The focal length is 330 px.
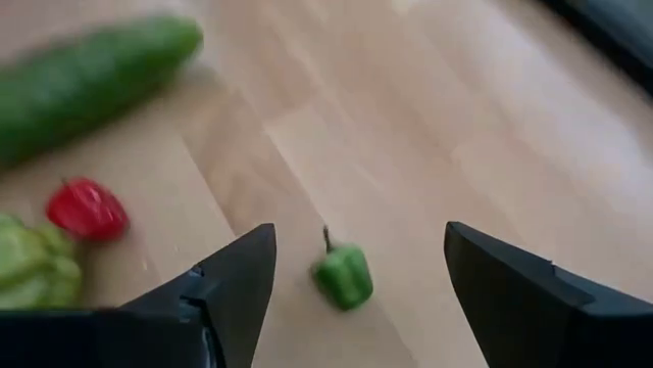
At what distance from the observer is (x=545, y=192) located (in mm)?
207

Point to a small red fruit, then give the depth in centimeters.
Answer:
(88, 209), 17.6 centimeters

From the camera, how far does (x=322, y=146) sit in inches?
8.49

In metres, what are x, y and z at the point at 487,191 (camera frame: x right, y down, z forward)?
(0.101, 0.004, 0.207)

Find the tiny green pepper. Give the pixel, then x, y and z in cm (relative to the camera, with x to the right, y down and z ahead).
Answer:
[343, 276], at (0.9, 4.8, 17.6)

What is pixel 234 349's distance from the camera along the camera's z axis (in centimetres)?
7.5

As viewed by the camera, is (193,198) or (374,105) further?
(374,105)

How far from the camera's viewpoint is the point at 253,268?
0.086m

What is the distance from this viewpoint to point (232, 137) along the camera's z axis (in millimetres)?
216

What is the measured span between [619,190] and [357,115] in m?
0.173

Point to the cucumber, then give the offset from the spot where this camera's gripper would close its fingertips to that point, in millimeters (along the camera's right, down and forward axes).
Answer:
[92, 76], offset (-145, -81, 81)

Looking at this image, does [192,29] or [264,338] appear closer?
[264,338]

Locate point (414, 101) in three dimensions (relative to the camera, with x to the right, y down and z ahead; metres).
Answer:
(0.061, -0.057, 0.228)

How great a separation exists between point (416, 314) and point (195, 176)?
0.503ft

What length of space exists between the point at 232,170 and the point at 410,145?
11.5 centimetres

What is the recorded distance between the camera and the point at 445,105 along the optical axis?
0.227 metres

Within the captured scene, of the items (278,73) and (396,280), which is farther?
(278,73)

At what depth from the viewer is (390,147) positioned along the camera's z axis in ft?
0.709

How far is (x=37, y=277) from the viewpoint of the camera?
14.9cm

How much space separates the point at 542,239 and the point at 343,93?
155 millimetres
